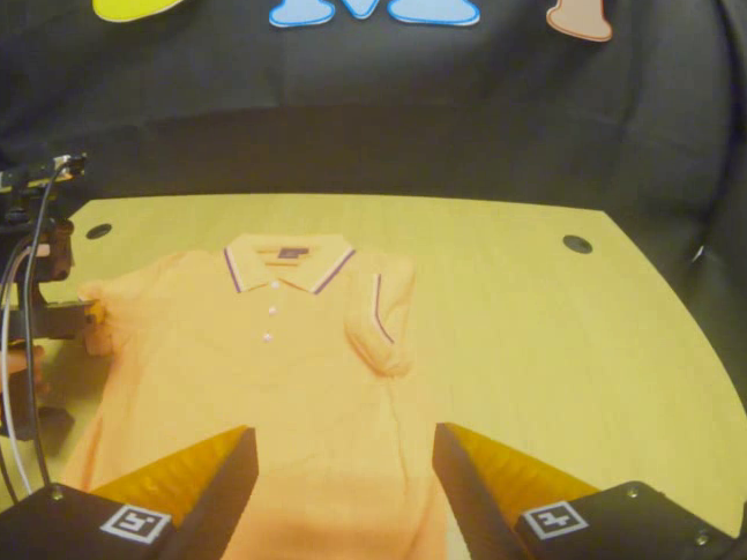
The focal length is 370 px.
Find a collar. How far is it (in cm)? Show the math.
Location: (329, 251)
Edges: (226, 263), (343, 265)
Apparent size = √((343 − 226)² + (265 − 263)²) = 117 px
Physical size ≈ 14.7 cm
Distance = focal length × physical size ÷ apparent size = 370 × 14.7 ÷ 117 = 46.5 cm
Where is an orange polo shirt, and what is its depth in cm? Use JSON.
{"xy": [253, 335], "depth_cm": 35.3}
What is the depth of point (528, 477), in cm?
9.1
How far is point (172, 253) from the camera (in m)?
0.484
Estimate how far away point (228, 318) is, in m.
0.371
